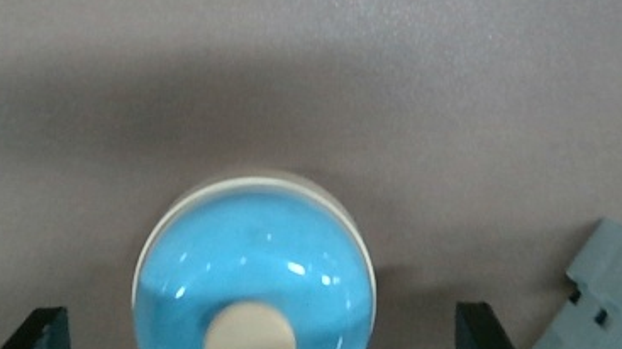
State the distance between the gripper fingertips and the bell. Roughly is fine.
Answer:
Approximately 22 mm.
